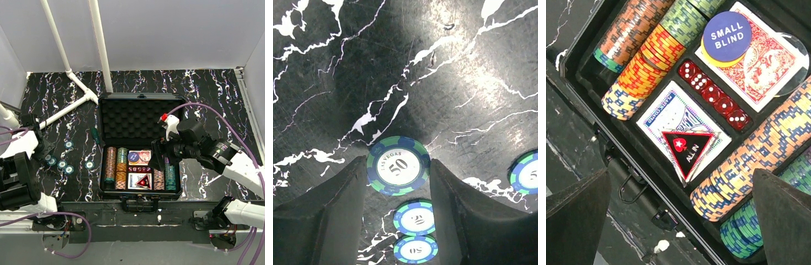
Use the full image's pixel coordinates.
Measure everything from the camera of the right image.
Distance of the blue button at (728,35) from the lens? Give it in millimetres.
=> 265 millimetres
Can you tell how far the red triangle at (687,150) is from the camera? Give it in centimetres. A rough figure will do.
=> 29 centimetres
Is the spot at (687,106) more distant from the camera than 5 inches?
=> yep
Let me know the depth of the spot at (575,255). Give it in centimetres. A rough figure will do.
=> 10 centimetres
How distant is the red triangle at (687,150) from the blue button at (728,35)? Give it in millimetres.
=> 120 millimetres
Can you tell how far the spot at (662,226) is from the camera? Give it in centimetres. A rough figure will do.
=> 32 centimetres
